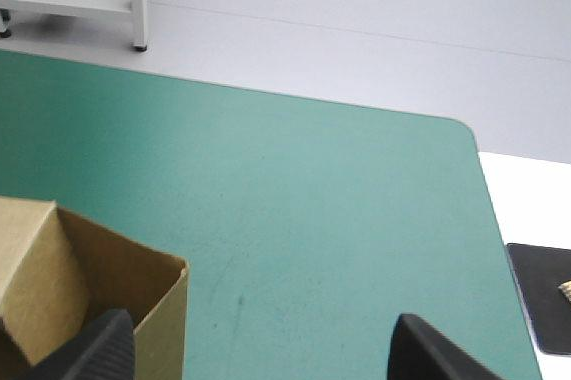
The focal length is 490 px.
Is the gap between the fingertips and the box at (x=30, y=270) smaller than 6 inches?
no
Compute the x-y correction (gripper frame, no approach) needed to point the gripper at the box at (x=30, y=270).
left by 5.7 inches, then down by 2.7 inches
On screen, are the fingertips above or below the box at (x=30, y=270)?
below
